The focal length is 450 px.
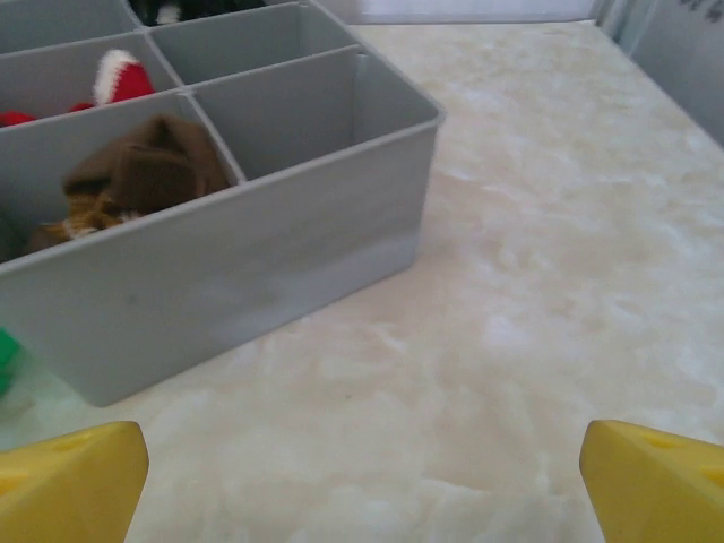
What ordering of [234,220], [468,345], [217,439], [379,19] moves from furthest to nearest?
[379,19], [468,345], [217,439], [234,220]

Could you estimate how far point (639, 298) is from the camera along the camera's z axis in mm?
211

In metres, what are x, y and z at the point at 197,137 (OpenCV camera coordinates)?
(-0.056, -0.047, 0.151)

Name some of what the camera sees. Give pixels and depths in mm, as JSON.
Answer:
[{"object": "grey compartment tray", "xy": [260, 272], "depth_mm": 161}]

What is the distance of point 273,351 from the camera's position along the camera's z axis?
18.7cm

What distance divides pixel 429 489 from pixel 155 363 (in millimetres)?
110

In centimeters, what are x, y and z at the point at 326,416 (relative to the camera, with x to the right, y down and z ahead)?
(-1.4, 5.4, 17.0)

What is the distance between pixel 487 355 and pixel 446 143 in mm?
154

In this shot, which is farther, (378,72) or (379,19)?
(379,19)

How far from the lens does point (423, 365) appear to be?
0.606ft

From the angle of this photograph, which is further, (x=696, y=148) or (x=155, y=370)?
(x=696, y=148)

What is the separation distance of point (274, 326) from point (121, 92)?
0.109 metres

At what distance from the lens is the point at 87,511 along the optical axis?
0.075 m

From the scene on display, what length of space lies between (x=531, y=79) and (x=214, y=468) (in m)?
0.341

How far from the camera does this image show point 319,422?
0.552 ft

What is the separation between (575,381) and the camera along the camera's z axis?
0.597ft

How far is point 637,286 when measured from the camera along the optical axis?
215 millimetres

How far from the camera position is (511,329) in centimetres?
19.7
